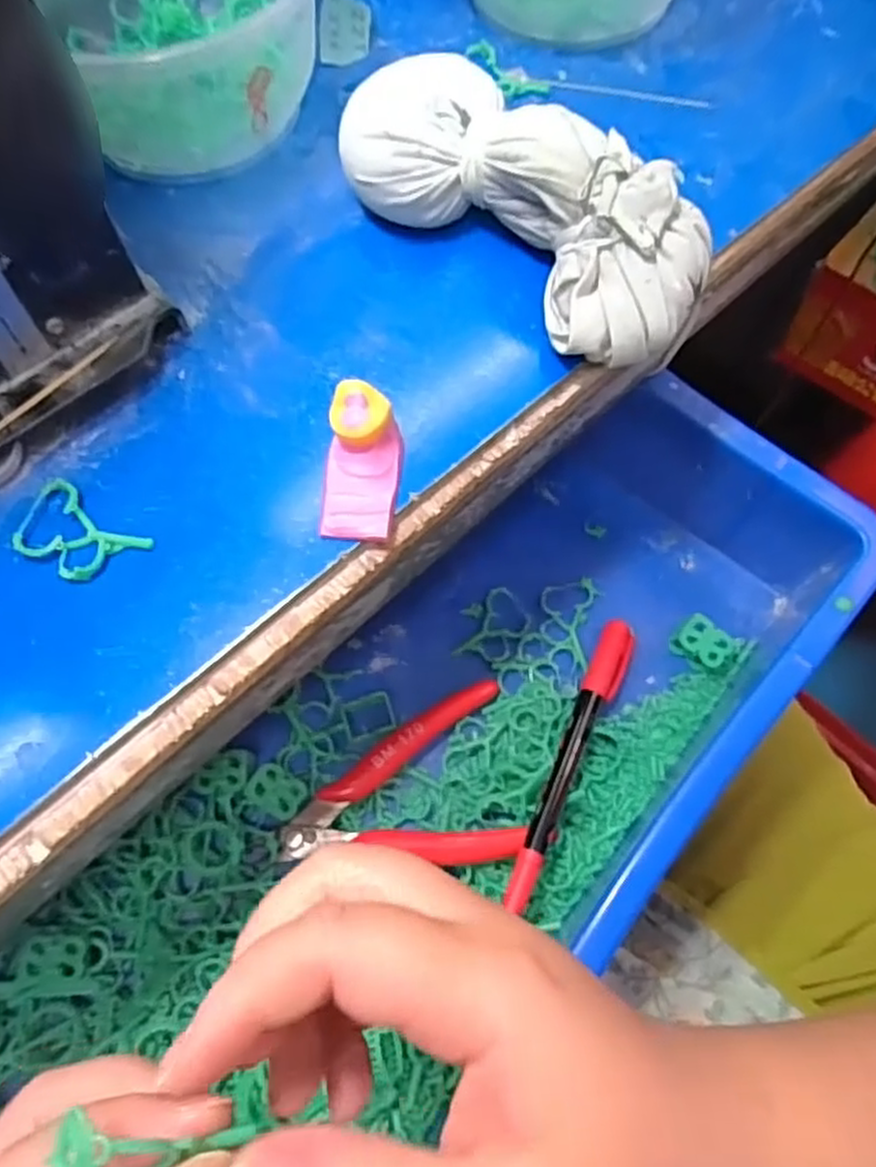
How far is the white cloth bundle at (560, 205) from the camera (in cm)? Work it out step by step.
Edge pixels: (343, 110), (697, 310)
Real span across the view ≈ 13.8 cm
Span in the image = √((697 - 343)² + (310 - 110)²) = 407 px
Focal length ≈ 750 px
Distance from the camera = focal length · real span / span in the image = 750 · 13.8 / 407 = 25.4 cm
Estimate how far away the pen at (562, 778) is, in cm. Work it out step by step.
Edge pixels: (625, 623), (515, 915)
Real span across the view ≈ 13.6 cm
Span in the image = √((625 - 515)² + (915 - 623)²) = 312 px
Distance from the camera = focal length · real span / span in the image = 750 · 13.6 / 312 = 32.7 cm
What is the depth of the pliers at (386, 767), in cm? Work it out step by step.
Edge pixels: (281, 833), (527, 831)
Real span across the view ≈ 10.6 cm
Span in the image = √((527 - 281)² + (833 - 831)²) = 246 px
Distance from the camera = focal length · real span / span in the image = 750 · 10.6 / 246 = 32.3 cm
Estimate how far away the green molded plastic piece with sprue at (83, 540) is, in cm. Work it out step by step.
Edge pixels: (50, 481), (150, 551)
Real span across the view ≈ 3.7 cm
Span in the image = √((150 - 50)² + (551 - 481)²) = 122 px
Distance from the camera = focal length · real span / span in the image = 750 · 3.7 / 122 = 22.7 cm
